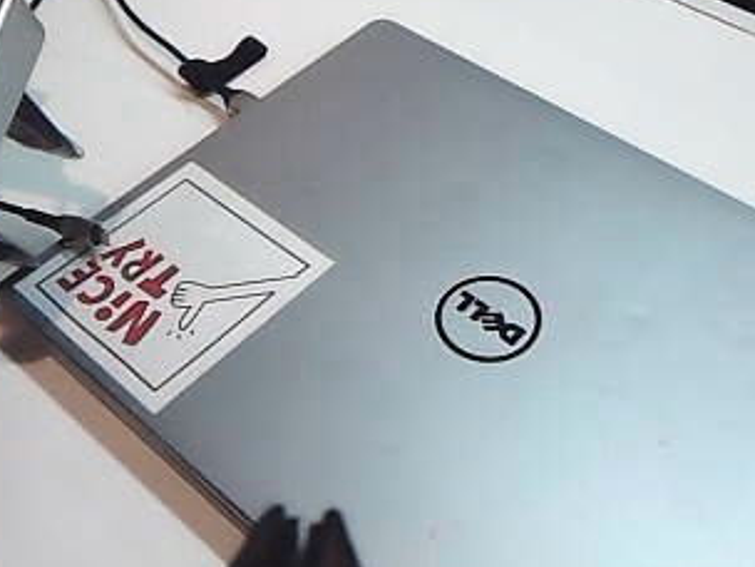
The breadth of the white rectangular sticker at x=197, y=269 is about 3.5 in.
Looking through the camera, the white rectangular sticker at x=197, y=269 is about 17.8 in away.
